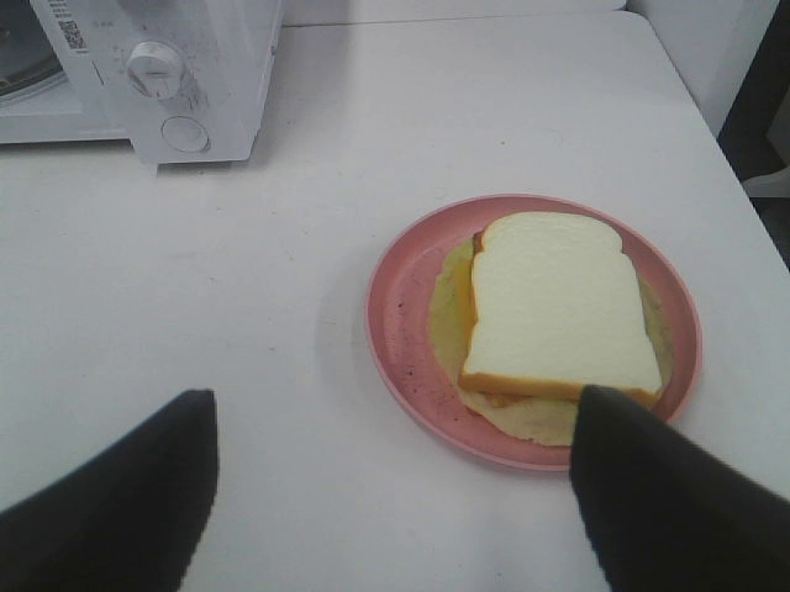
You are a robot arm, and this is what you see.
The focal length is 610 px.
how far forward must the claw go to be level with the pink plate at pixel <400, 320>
about 27.8 centimetres

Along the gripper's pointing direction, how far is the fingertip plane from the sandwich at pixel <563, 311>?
about 22.7 centimetres

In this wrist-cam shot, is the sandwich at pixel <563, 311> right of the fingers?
yes

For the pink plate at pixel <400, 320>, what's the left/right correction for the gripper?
right: 1.0 centimetres

